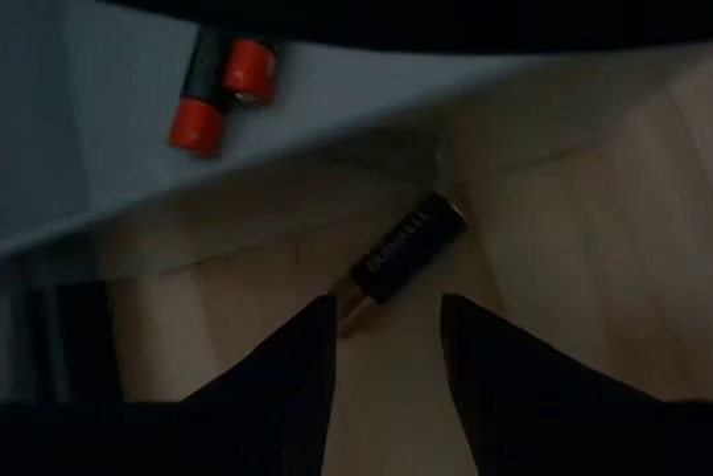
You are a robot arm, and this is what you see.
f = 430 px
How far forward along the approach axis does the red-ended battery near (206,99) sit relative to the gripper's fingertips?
4.6 cm

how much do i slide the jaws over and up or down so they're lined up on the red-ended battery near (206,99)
Left: 5.6 cm; up: 5.2 cm

